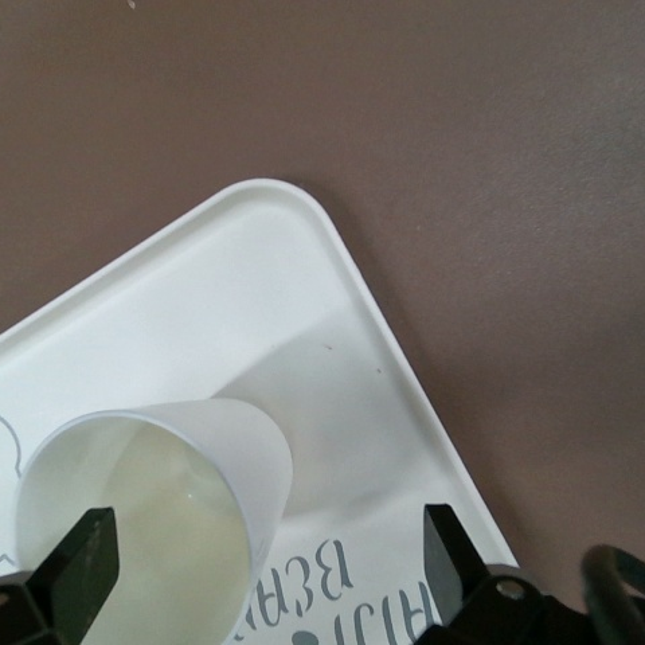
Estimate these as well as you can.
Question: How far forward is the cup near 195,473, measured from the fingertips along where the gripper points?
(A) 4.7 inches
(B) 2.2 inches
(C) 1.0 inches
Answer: B

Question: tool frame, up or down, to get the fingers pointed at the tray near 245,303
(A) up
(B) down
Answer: A

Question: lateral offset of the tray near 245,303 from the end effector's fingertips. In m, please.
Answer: 0.014 meters to the left.

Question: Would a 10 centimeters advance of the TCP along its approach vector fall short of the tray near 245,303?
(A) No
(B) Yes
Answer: A

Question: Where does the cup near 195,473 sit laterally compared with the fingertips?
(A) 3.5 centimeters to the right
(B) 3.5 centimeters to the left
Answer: B

